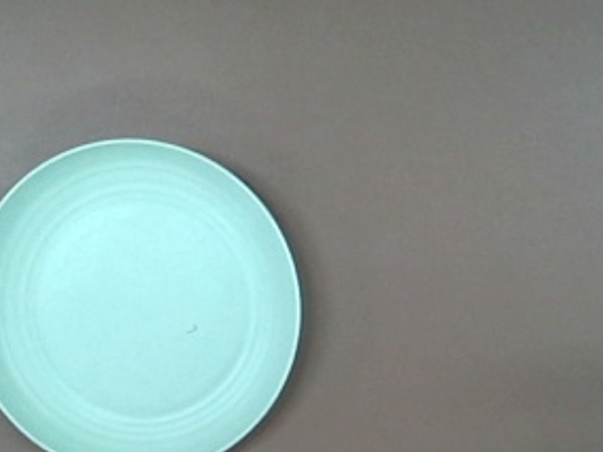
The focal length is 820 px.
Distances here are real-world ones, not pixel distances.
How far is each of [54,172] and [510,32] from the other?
31.5 cm

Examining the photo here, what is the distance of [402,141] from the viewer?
22.20 inches

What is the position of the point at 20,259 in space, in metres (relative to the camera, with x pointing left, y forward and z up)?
(0.194, 0.558, -0.024)

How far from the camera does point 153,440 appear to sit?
552 millimetres

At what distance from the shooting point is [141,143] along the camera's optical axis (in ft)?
1.79

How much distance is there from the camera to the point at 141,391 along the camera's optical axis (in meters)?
0.56

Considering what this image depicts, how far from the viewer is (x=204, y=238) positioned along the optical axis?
22.05 inches

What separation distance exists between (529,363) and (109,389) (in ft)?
0.95

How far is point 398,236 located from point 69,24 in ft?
0.87

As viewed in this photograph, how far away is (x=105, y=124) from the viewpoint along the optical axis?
0.57 metres

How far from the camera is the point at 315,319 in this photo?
56.2 centimetres

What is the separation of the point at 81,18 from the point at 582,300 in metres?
0.39

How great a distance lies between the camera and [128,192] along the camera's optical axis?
56.1 cm

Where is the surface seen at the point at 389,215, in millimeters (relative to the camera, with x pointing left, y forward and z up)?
(-59, 563, 6)

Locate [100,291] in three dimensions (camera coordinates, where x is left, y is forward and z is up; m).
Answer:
(0.139, 0.561, -0.046)

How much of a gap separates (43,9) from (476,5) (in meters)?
0.29

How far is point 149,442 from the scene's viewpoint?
1.811 feet

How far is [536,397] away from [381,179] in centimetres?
18.2
